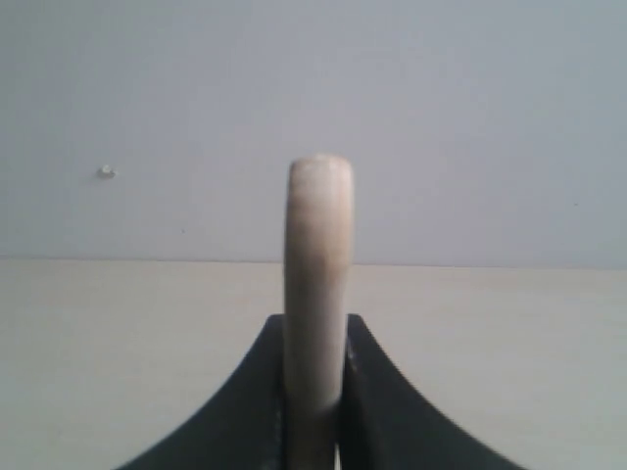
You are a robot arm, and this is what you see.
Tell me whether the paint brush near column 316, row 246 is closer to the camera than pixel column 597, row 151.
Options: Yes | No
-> Yes
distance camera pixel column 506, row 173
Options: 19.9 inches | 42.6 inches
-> 19.9 inches
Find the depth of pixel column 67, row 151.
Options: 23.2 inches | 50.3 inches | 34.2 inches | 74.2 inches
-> 23.2 inches
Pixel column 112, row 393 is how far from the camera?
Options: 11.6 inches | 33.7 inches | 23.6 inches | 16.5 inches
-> 16.5 inches
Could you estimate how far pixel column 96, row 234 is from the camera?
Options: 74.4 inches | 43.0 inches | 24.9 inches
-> 24.9 inches
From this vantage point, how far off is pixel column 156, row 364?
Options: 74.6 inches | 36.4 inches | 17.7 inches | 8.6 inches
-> 17.7 inches
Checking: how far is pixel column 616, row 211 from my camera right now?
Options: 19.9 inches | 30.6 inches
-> 19.9 inches
